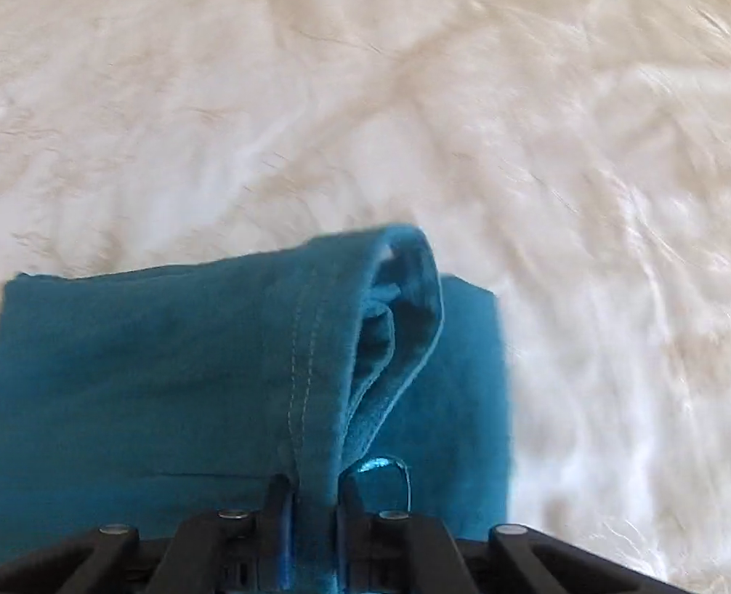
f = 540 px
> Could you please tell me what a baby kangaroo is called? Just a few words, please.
A joey
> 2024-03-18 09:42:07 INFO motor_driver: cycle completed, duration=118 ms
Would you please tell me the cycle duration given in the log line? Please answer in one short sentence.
The cycle duration was 118 ms.
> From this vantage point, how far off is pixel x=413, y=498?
around 221 millimeters
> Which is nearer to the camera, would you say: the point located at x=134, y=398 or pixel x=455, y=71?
the point located at x=134, y=398
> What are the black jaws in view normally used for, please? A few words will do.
Gripping and holding objects
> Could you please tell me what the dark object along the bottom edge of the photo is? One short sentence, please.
It is a black robotic gripper.
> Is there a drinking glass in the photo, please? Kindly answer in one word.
No
